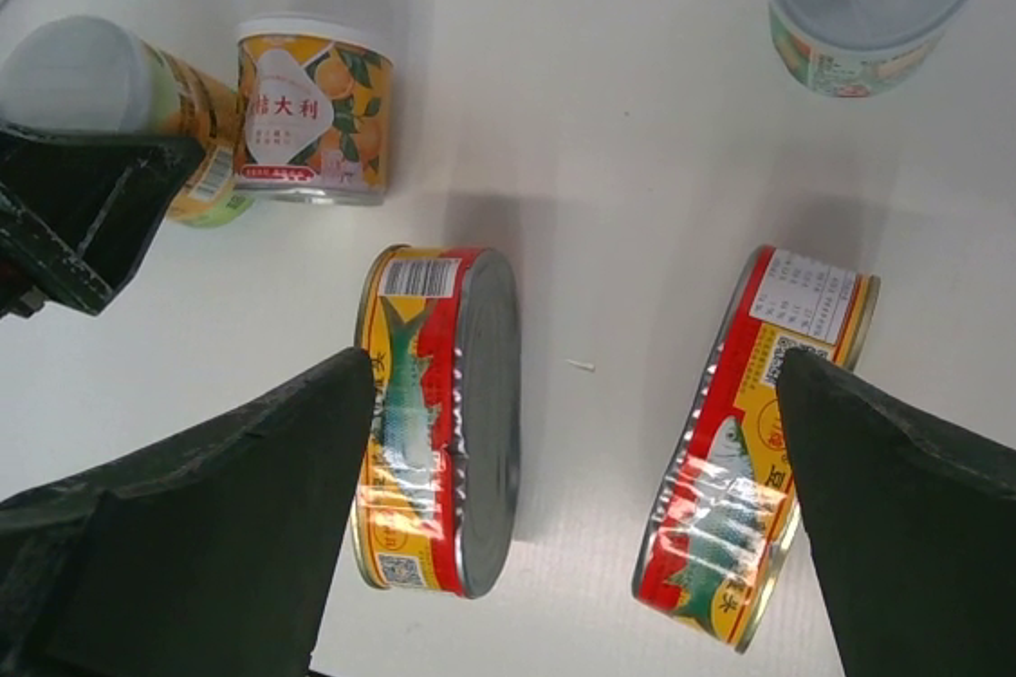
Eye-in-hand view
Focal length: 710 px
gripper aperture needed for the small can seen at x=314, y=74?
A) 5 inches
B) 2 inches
B
